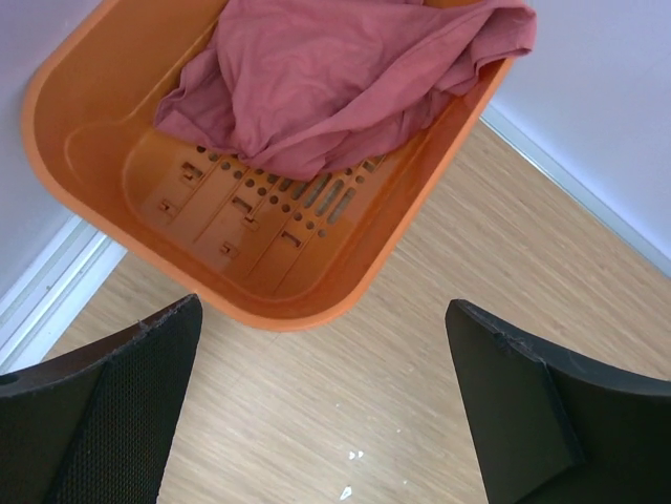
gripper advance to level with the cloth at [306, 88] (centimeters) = 30.9
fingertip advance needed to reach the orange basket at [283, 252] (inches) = 8.0
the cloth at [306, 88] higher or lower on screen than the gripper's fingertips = higher
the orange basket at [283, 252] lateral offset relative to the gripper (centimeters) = 5.2 to the left
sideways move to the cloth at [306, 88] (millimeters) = 24 to the left
